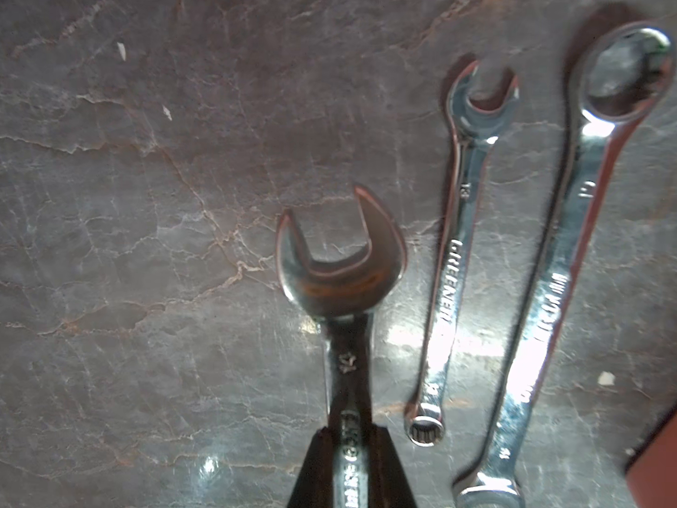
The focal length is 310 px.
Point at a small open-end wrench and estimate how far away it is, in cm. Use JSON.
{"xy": [476, 125], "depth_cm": 12.3}
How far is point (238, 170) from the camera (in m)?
0.14
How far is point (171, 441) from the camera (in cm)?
20.8
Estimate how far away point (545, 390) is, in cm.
15.5
